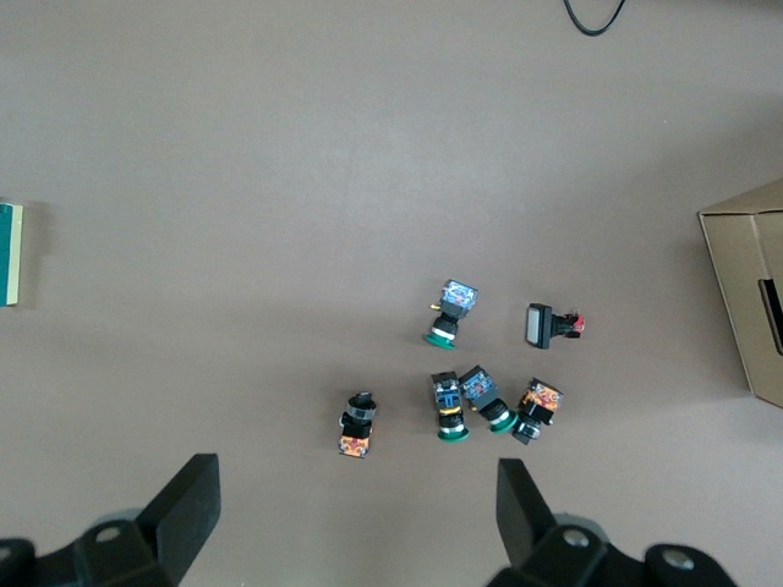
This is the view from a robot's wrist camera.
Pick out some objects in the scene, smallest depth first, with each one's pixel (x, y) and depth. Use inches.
1. cardboard box: [743, 235]; 19.6 in
2. teal and yellow block: [11, 215]; 21.5 in
3. small toy figure: [458, 299]; 21.6 in
4. small toy figure: [542, 324]; 21.7 in
5. small toy figure: [445, 384]; 21.9 in
6. small toy figure: [476, 385]; 22.1 in
7. small toy figure: [356, 422]; 22.2 in
8. small toy figure: [541, 400]; 22.3 in

